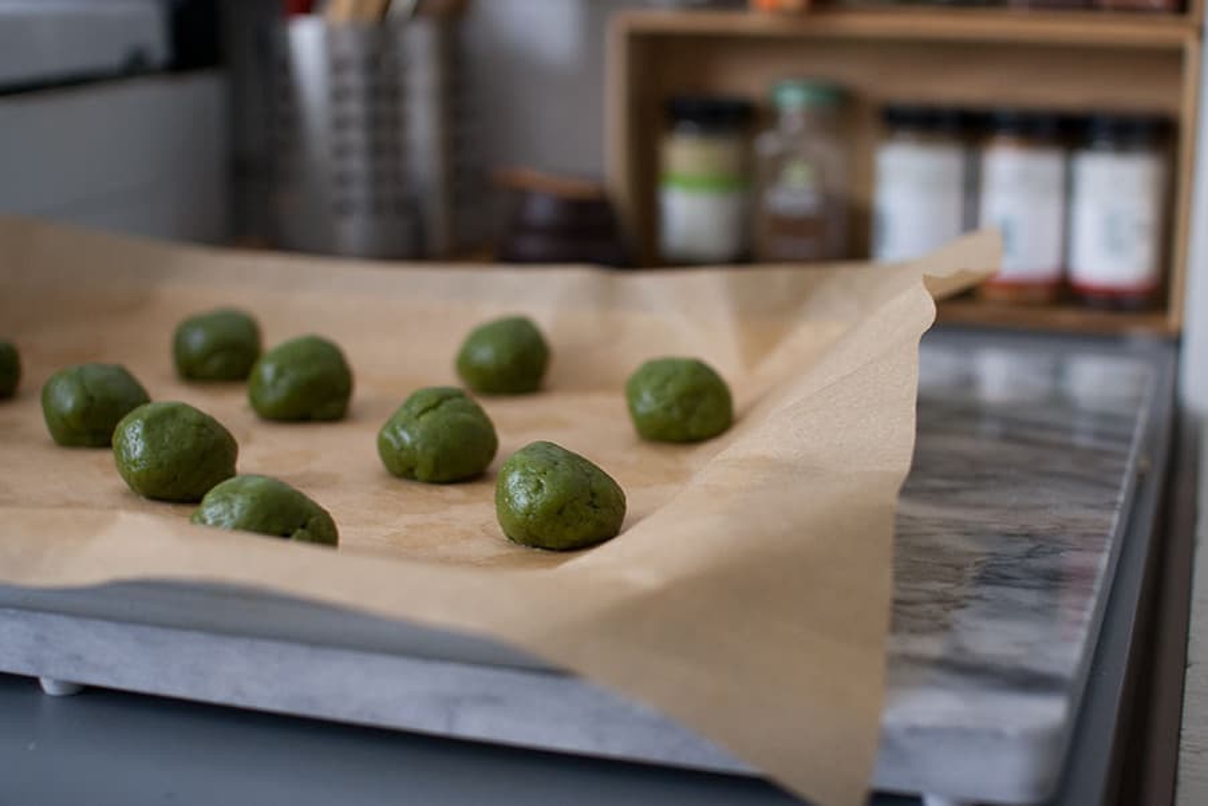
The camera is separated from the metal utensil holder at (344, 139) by 149.7 cm.
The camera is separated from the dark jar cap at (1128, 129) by 137.0 cm.
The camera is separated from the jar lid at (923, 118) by 141.4 cm.
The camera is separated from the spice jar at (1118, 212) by 138.0 cm.
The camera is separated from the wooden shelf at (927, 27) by 140.7 cm.
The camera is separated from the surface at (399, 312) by 127.6 cm.
